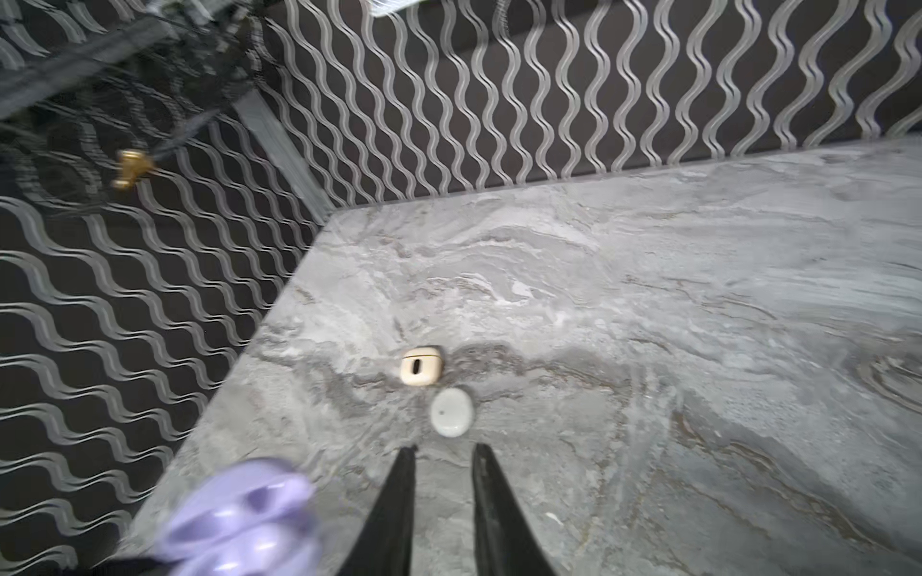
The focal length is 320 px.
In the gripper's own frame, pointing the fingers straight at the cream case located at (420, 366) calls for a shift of 25mm to the left and 180mm down.
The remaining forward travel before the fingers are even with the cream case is 247mm.
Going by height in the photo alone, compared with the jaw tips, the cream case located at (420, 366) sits higher.
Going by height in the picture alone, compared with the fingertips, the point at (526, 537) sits lower.
